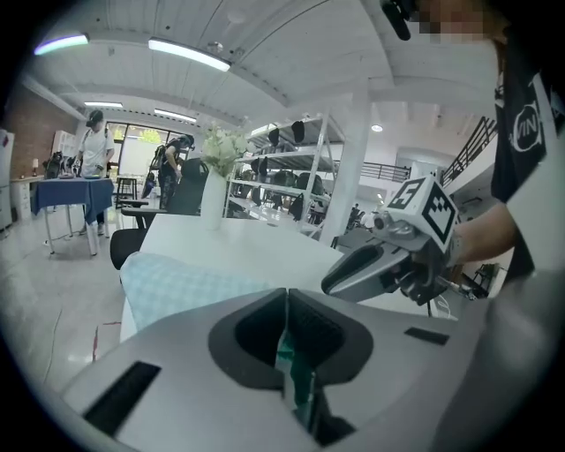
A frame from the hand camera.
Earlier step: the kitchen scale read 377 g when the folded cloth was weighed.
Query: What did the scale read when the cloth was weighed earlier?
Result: 377 g
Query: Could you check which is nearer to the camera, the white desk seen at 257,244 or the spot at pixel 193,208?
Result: the white desk seen at 257,244
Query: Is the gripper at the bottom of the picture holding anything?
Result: Something green is visible between its jaws, but it isn't clear what it is or whether it is being gripped.
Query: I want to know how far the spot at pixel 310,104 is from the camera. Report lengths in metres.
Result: 1.87 m
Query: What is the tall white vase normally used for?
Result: It is normally used to hold and display flowers.
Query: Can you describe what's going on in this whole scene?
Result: This is a bright indoor workspace with a white table in front, holding a vase of pale flowers and a light blue checkered cloth. A person on the right is using a hand-held gripper with a black-and-white marker on it. In the background, other people stand near tables, and there are metal shelves full of dark items.
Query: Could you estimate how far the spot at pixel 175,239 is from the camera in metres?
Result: 0.28 m
